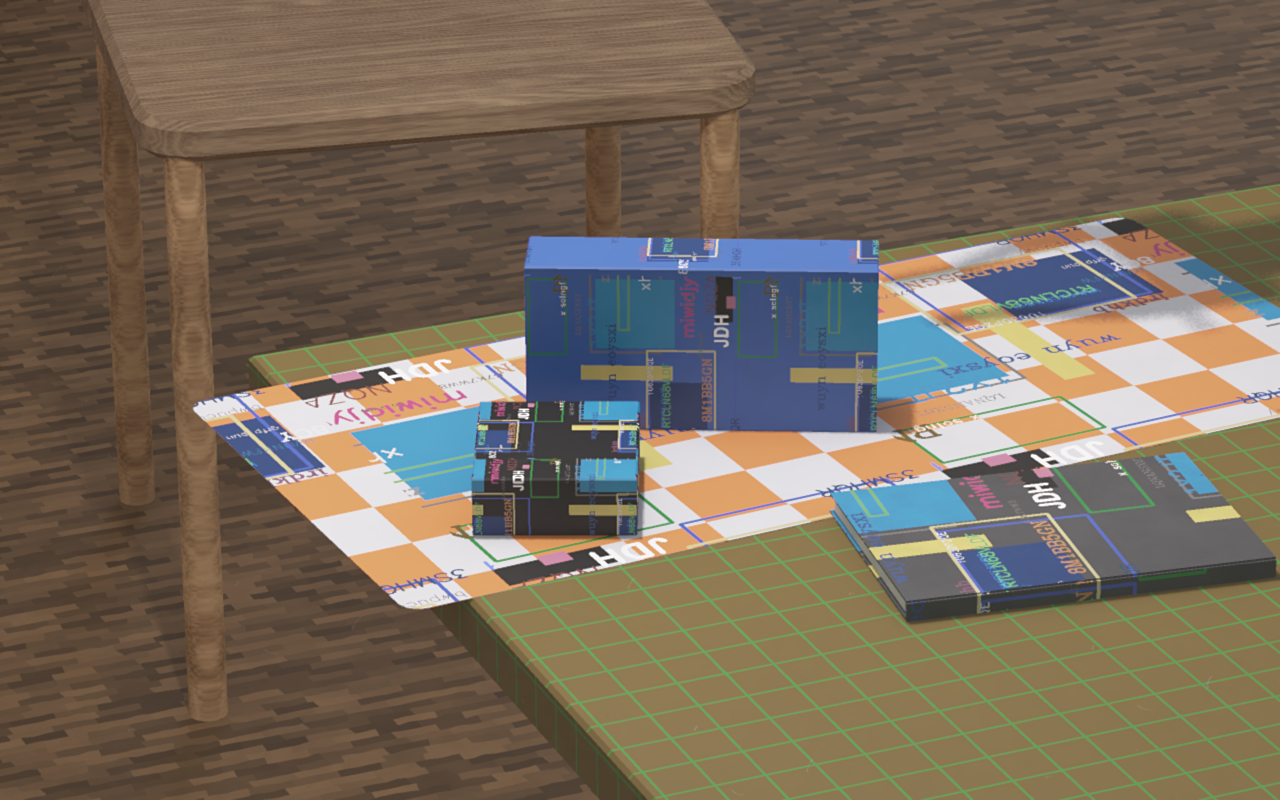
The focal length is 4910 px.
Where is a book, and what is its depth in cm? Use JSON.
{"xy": [1049, 536], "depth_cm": 224.0}
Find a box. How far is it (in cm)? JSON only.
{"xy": [556, 468], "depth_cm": 226.5}
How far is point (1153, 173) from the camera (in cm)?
453.1
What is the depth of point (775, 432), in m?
2.372
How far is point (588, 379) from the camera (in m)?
2.366
